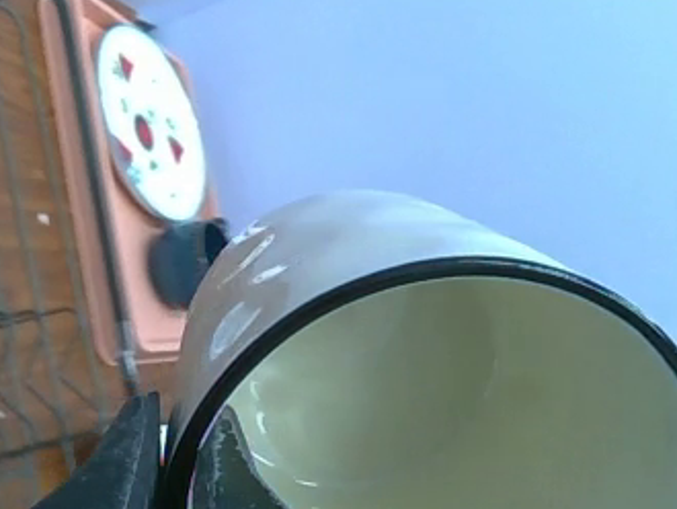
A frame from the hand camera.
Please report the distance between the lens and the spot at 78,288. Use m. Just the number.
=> 0.658
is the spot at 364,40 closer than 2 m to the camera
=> yes
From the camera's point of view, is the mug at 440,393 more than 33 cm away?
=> no
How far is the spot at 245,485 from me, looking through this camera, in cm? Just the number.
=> 9.6
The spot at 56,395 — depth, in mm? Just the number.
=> 587
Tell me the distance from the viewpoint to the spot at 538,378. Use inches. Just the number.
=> 6.9
